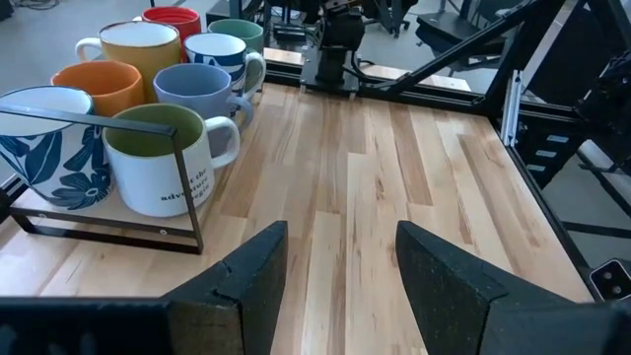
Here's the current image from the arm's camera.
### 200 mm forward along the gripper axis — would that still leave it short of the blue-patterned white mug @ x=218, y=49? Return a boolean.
true

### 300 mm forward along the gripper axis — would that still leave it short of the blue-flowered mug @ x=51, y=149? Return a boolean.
false

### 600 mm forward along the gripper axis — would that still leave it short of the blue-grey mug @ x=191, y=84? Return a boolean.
false

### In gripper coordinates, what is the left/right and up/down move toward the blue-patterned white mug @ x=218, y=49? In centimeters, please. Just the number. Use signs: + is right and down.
(-14.5, -7.5)

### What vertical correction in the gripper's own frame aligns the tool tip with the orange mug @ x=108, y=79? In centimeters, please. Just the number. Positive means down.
-4.0

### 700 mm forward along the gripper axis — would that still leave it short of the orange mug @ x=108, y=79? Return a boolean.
false

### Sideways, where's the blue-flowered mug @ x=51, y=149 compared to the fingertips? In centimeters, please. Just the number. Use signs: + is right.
-24.5

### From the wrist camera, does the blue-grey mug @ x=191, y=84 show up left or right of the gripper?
left

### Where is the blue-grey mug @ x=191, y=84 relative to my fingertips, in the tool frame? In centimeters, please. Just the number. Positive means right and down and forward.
(-17.4, -3.2, 33.0)

